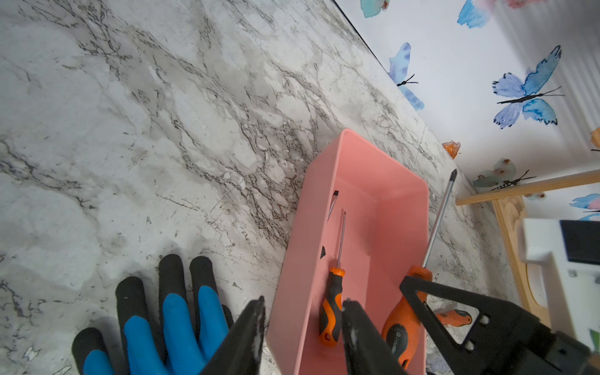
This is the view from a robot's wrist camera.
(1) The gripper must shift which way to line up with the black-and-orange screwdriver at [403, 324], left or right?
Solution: Easy: right.
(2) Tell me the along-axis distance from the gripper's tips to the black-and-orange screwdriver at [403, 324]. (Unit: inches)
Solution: Close to 2.0 in.
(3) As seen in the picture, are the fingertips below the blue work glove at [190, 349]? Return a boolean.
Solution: False.
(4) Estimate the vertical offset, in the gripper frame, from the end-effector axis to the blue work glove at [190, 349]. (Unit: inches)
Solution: In the gripper frame, the vertical correction needed to align with the blue work glove at [190, 349] is 3.4 in down.
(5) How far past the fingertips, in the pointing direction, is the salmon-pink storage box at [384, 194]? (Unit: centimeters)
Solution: Roughly 22.4 cm ahead of the tips.
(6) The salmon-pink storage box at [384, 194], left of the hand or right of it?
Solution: I'd say right.
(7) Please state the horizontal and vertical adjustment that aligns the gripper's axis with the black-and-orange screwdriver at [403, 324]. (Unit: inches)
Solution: It's 3.4 in to the right and 3.5 in down in the gripper's frame.
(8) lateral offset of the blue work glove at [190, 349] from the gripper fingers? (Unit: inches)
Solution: That's 3.4 in to the left.
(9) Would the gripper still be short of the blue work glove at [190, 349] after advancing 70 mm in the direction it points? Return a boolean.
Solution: false
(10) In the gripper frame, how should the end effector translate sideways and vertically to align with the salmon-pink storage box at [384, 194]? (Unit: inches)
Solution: The alignment correction needed for the salmon-pink storage box at [384, 194] in the end effector's frame is 4.9 in to the right and 2.4 in down.
